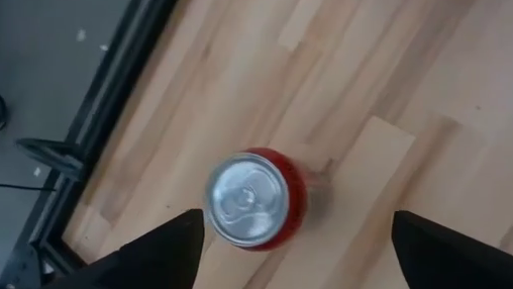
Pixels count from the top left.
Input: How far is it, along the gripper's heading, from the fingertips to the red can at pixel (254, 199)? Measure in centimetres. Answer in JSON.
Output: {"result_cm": 7.2}
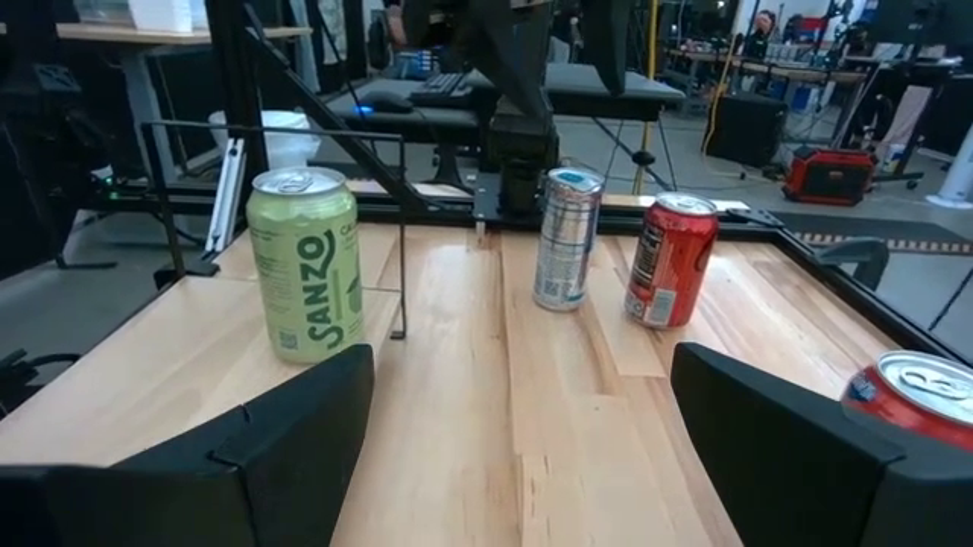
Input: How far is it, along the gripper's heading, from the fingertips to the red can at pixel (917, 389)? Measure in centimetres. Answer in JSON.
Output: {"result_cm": 9.8}
